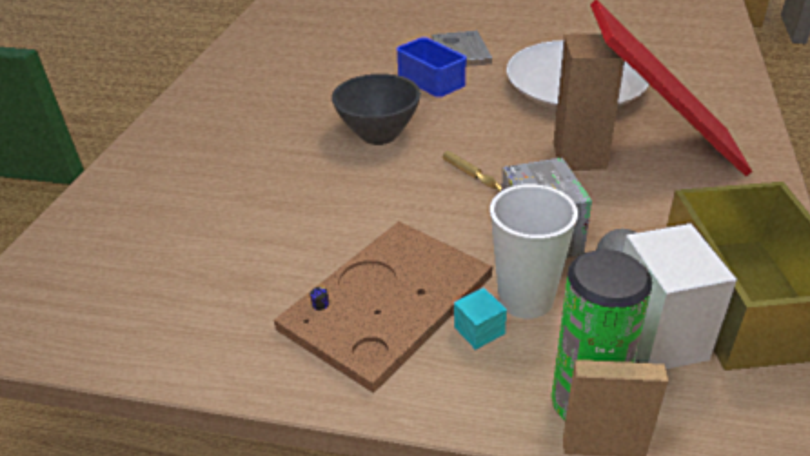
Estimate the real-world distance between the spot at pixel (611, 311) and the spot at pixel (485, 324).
14.8 cm

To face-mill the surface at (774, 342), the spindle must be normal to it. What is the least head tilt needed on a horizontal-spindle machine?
0 deg

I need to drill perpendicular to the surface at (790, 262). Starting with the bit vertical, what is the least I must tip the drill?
90 deg

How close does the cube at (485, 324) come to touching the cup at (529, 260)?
1.4 cm

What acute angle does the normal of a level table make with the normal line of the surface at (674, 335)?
90 deg

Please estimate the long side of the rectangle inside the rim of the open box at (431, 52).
7.8 cm

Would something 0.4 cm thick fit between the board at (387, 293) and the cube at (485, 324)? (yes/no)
Yes

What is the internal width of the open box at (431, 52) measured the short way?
4.4 cm

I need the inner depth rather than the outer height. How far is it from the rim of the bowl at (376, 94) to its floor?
5.0 cm

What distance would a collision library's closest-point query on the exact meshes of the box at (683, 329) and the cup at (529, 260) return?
4.0 cm

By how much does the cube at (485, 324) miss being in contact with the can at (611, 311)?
6.3 cm

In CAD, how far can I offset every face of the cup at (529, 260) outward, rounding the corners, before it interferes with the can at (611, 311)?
5.6 cm

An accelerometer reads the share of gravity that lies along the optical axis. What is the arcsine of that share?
39 deg

